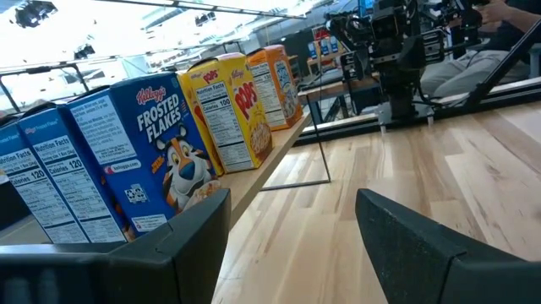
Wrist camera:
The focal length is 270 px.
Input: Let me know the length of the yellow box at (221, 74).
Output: 12.1 cm
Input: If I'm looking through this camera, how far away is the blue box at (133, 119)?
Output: 17.6 cm
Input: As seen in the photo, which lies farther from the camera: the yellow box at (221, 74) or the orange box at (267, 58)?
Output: The orange box
